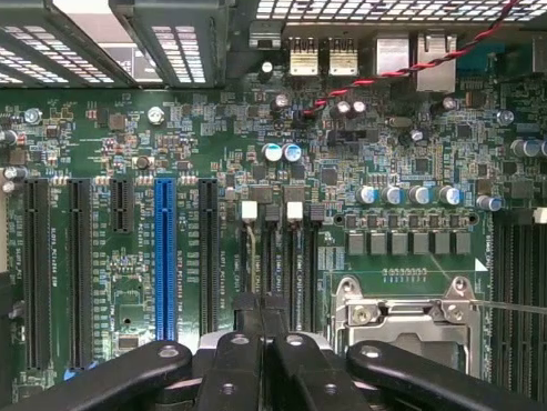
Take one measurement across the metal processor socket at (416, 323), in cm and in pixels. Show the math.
Physical span ≈ 7.4 cm
Endpoints: (333, 319), (480, 327)
Apparent span = √((480 − 333)² + (327 − 319)²) = 147 px
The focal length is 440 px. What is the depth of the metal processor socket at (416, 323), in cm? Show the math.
Depth = focal length × physical span ÷ apparent span = 440 × 7.4 ÷ 147 = 22.1 cm
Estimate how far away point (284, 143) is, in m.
0.211
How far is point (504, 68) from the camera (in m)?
0.208
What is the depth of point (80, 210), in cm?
20.5
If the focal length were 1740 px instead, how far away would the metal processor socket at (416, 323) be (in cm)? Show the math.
Depth = focal length × physical span ÷ apparent span = 1740 × 7.4 ÷ 147 = 87.6 cm
